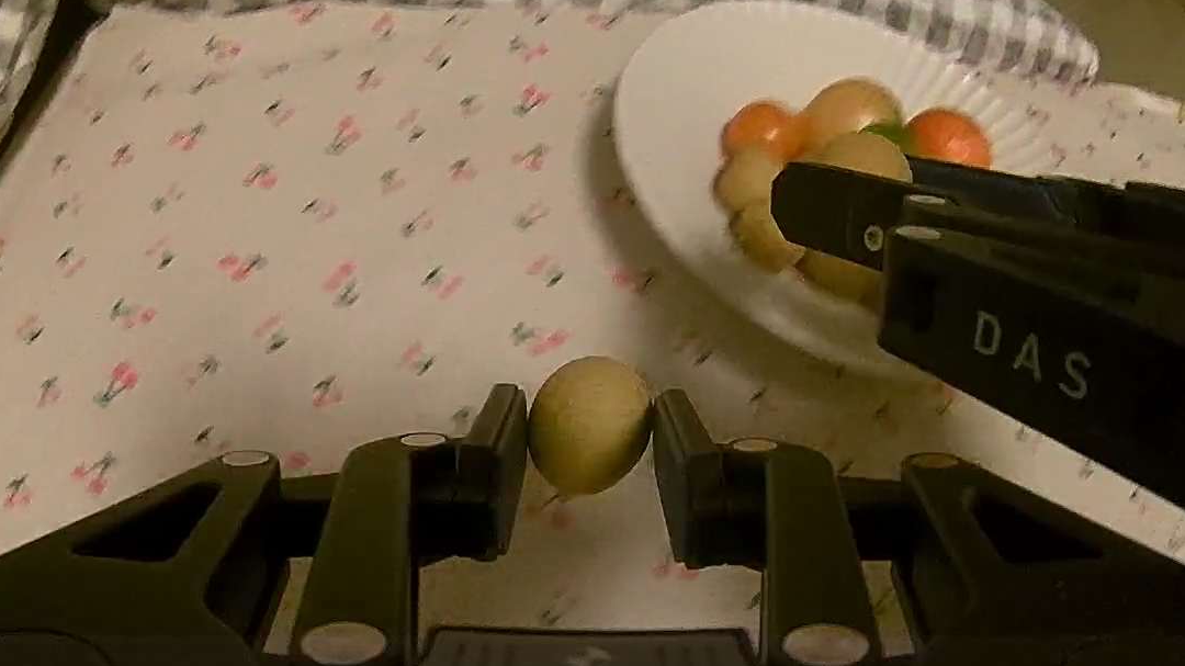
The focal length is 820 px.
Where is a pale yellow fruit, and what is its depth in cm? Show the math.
Location: (748, 173)
Endpoints: (734, 214), (758, 147)
Apparent size = sqrt((758 - 734)^2 + (214 - 147)^2) = 71 px
Physical size ≈ 2.7 cm
Distance = focal length * physical size / apparent size = 820 * 2.7 / 71 = 31.2 cm
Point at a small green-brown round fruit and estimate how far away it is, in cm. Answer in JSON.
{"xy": [851, 104], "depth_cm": 32.6}
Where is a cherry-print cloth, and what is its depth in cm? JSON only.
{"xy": [291, 233], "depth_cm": 30.7}
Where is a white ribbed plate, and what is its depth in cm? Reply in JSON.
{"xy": [711, 59], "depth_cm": 35.8}
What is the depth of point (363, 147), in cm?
34.3
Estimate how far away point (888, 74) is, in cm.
38.4
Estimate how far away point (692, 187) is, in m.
0.310
